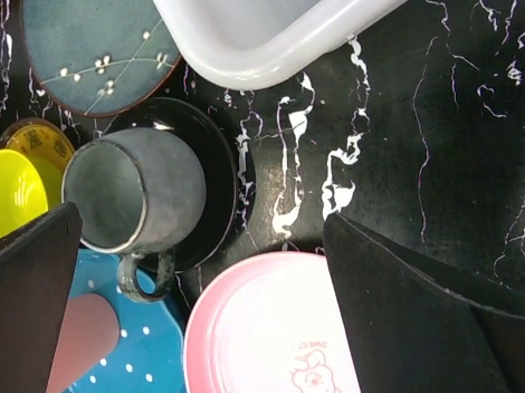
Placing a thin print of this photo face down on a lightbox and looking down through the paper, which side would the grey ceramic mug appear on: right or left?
Right.

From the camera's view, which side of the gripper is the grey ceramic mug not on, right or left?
Right.

